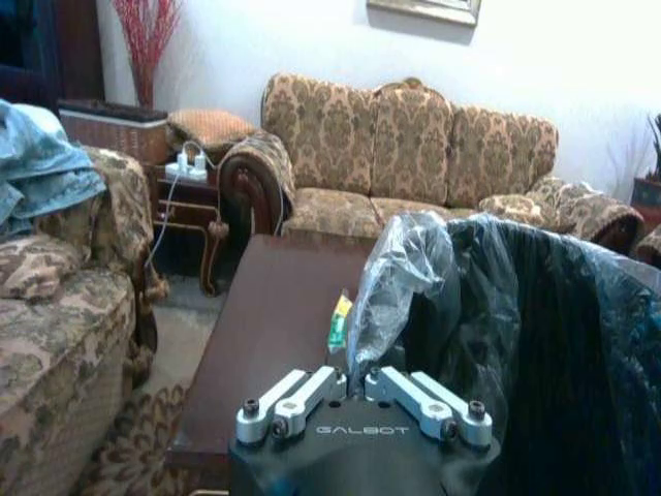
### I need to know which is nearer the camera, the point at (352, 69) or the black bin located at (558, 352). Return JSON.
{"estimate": "black bin located at (558, 352)"}

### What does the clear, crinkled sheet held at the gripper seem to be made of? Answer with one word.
Plastic

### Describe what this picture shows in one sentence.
A robot gripper holds clear plastic at the edge of a large black container in a living room with patterned sofas and a dark brown table.

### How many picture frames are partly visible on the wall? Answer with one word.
One

